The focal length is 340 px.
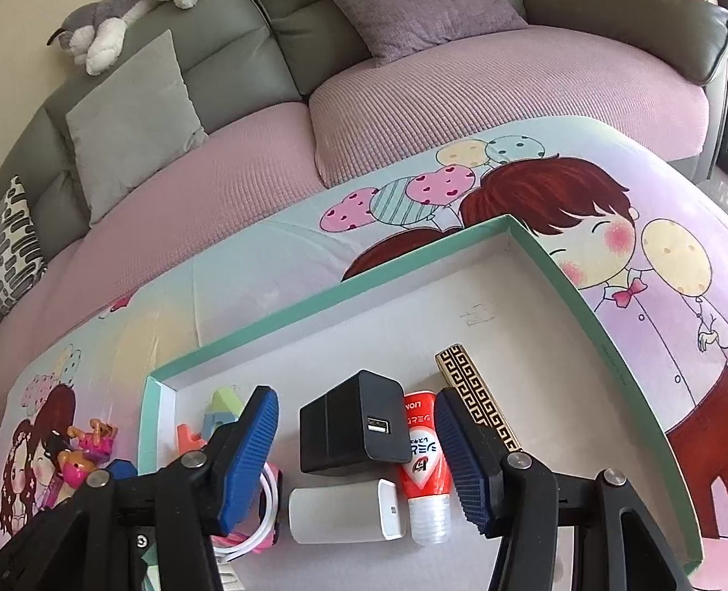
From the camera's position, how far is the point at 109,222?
2.049 feet

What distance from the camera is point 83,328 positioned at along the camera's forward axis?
1.263 feet

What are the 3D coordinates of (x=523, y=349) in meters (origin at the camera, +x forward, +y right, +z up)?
(0.177, 0.090, -0.030)

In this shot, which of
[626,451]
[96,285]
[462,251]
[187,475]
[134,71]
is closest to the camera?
[187,475]

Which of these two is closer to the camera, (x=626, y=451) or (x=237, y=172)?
(x=626, y=451)

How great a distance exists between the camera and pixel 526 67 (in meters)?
0.41

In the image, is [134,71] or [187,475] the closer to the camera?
[187,475]

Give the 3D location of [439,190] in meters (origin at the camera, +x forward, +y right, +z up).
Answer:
(0.280, 0.065, 0.089)

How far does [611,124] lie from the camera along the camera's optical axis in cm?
32.8

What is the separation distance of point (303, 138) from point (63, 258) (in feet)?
2.91

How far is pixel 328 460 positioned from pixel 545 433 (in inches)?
4.24

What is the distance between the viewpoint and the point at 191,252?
40.2 cm

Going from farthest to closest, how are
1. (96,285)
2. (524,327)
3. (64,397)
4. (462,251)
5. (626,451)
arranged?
(96,285), (64,397), (462,251), (524,327), (626,451)

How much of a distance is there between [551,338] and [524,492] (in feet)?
0.44

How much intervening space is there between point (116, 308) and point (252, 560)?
380mm

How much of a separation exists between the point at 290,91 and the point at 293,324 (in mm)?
788

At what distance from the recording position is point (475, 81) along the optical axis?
415 mm

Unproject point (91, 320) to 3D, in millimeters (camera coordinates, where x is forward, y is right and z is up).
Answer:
(392, -405, -35)

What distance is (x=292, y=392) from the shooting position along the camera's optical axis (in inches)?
8.30

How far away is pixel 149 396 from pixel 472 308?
243mm

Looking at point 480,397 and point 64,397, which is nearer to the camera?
point 480,397

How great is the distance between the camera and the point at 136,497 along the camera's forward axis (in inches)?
2.36

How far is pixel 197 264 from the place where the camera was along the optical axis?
353 millimetres
